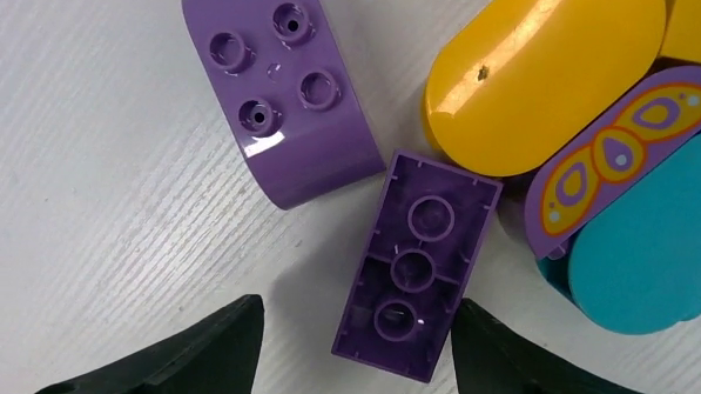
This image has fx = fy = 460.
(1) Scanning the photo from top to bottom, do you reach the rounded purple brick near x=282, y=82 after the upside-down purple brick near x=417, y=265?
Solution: no
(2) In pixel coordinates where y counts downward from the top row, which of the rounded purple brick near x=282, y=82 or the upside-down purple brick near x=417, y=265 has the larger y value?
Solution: the upside-down purple brick
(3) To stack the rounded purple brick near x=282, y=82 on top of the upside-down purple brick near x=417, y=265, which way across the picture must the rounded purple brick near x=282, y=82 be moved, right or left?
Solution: right
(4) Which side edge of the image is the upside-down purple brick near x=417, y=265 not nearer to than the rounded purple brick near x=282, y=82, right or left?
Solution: left
